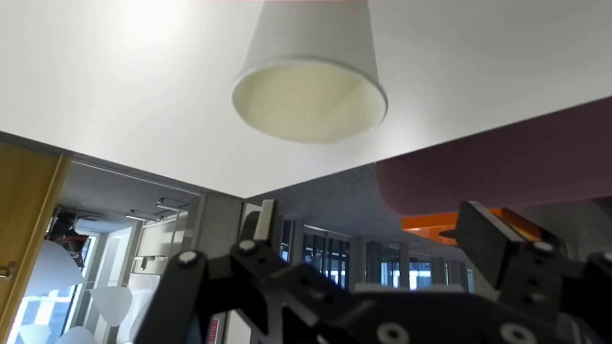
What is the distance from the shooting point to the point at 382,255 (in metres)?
5.161

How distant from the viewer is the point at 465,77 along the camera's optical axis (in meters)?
0.267

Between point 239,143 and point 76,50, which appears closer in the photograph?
point 76,50

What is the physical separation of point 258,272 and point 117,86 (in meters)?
0.306

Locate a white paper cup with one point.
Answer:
[311, 102]

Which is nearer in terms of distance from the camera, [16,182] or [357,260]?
[16,182]

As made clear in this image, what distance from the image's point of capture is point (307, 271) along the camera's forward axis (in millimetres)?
95

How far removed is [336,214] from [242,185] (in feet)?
11.406

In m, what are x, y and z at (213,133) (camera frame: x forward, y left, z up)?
(0.410, 0.109, 0.048)

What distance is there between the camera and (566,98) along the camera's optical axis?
11.13 inches

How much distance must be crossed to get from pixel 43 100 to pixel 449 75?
422 mm

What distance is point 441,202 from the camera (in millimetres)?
533

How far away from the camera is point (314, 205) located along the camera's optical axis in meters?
3.649

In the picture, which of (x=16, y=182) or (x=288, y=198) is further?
(x=288, y=198)

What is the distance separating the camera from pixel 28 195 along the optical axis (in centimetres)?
252.0

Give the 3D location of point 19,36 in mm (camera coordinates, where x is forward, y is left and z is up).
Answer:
(269, 231, 111)

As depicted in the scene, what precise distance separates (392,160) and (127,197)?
405.9 cm

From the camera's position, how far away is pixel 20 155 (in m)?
2.563
